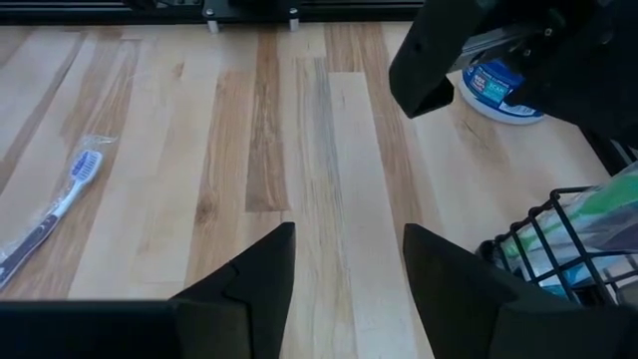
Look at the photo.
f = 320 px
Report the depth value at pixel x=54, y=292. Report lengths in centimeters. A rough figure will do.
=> Pixel x=54, y=292 sits about 25 centimeters away.
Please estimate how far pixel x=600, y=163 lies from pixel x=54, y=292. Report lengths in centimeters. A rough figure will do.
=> 51 centimeters or so.
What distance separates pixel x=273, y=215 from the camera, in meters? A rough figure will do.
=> Maybe 0.29 meters.
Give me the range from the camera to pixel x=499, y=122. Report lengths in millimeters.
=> About 356 millimeters from the camera.
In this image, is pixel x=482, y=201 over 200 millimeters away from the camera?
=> Yes.
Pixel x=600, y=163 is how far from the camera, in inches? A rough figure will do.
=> It's roughly 13 inches from the lens.
